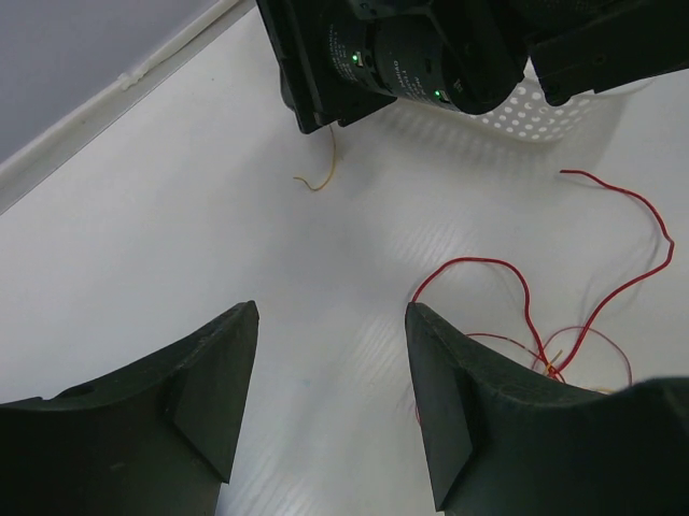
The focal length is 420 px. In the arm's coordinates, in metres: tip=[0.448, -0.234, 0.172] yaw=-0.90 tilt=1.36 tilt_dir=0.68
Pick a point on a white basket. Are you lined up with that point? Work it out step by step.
White basket: at (524, 117)
Where the gripper would land if it went straight down: (341, 390)
Offset right in the image ≈ 0.146 m
Offset up in the image ≈ 0.202 m
Image right, in the arm's axes = (cos(yaw), sin(yaw)) = (cos(-0.90), sin(-0.90)) = (0.622, -0.783)
Image up, in the arm's axes = (-sin(yaw), cos(yaw)) = (0.783, 0.622)
Move = offset right · image right + offset up · image up = 0.146 · (0.622, -0.783) + 0.202 · (0.783, 0.622) = (0.249, 0.011) m
New position = tip + move = (0.448, -0.234) + (0.249, 0.011) = (0.697, -0.223) m
Length of the move = √(0.249² + 0.011²) = 0.249 m
Lined up (within 0.02 m)? 0.249 ≥ 0.02, so no
